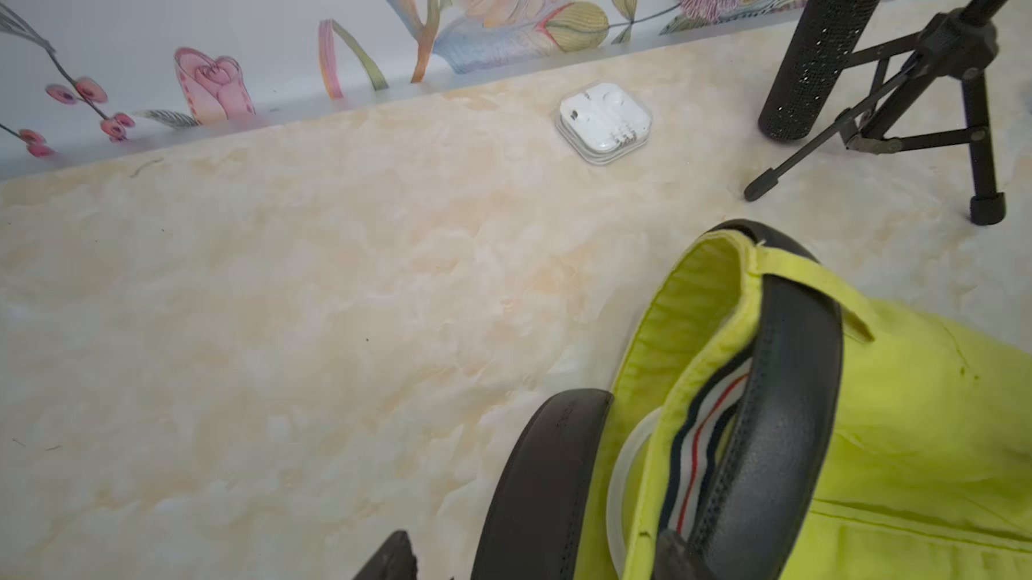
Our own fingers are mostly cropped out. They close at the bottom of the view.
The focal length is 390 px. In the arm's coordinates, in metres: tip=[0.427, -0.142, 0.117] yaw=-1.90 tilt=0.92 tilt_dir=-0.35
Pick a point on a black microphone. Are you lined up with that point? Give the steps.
Black microphone: at (831, 22)
Spot straight below the gripper: (530, 545)
Error right in the image: about 0.184 m
Error up in the image: about 0.270 m
Image right, in the arm's axes = (cos(yaw), sin(yaw)) = (cos(-1.90), sin(-1.90)) = (-0.323, -0.946)
Image up, in the arm's axes = (-sin(yaw), cos(yaw)) = (0.946, -0.323)
Move = error right * image right + error up * image up = 0.184 * (-0.323, -0.946) + 0.270 * (0.946, -0.323) = (0.196, -0.261) m
Goal = tip + move = (0.427, -0.142) + (0.196, -0.261) = (0.623, -0.403) m
Distance to move = sqrt(0.196^2 + (-0.261)^2) = 0.326 m
Lined up (within 0.02 m)? 0.326 >= 0.02, so no
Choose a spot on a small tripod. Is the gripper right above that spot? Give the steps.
Small tripod: at (954, 49)
Spot straight below the gripper: (530, 545)
Error right in the image: about 0.237 m
Error up in the image: about 0.235 m
Image right, in the arm's axes = (cos(yaw), sin(yaw)) = (cos(-1.90), sin(-1.90)) = (-0.323, -0.946)
Image up, in the arm's axes = (-sin(yaw), cos(yaw)) = (0.946, -0.323)
Move = error right * image right + error up * image up = 0.237 * (-0.323, -0.946) + 0.235 * (0.946, -0.323) = (0.146, -0.300) m
Goal = tip + move = (0.427, -0.142) + (0.146, -0.300) = (0.573, -0.442) m
Distance to move = sqrt(0.146^2 + (-0.300)^2) = 0.334 m
Lined up (within 0.02 m)? 0.334 >= 0.02, so no
